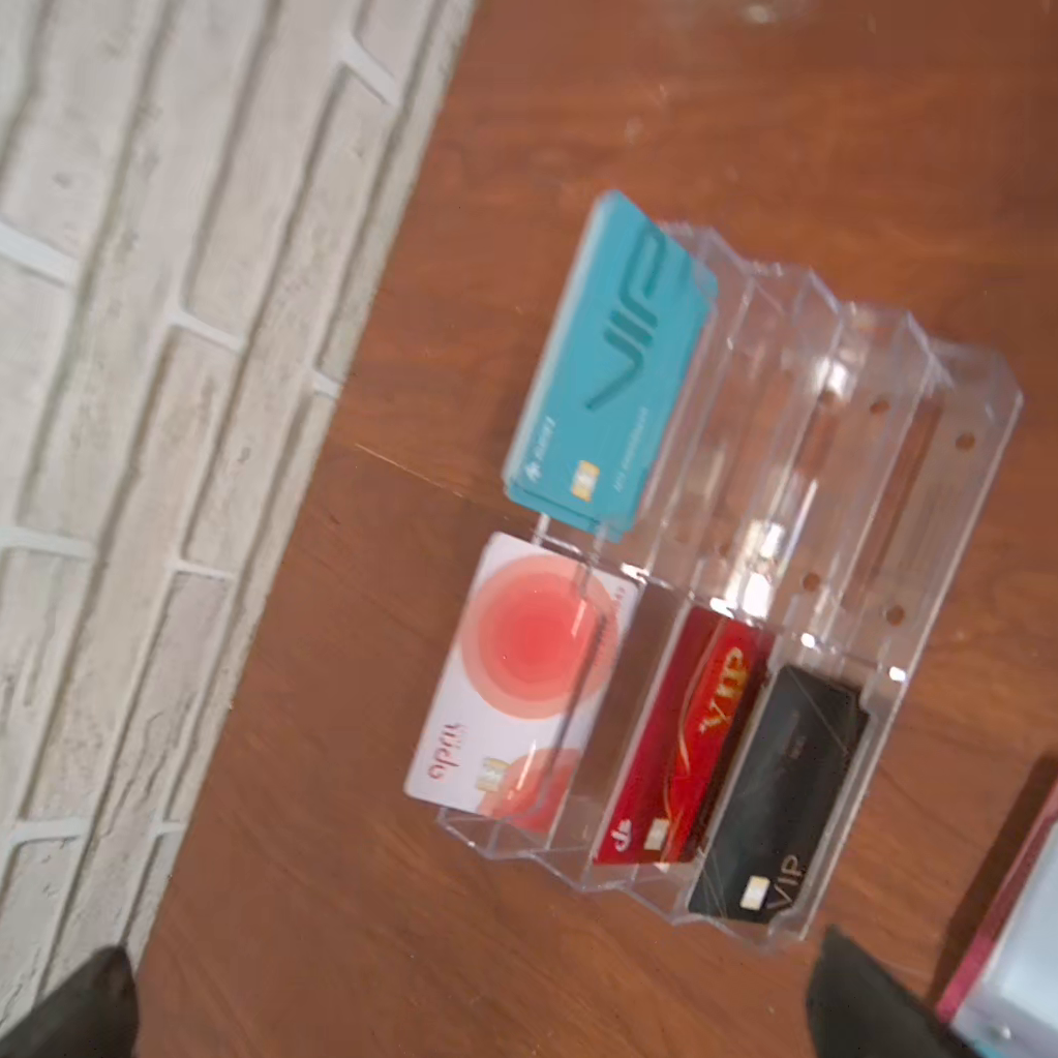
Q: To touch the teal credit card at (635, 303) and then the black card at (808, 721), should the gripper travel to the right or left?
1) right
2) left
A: 1
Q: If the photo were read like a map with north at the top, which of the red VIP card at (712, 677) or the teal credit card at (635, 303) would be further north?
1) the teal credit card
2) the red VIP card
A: 1
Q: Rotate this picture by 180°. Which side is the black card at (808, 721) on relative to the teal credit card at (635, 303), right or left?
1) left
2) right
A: 1
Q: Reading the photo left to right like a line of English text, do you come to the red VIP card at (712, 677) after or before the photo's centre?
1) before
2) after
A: 2
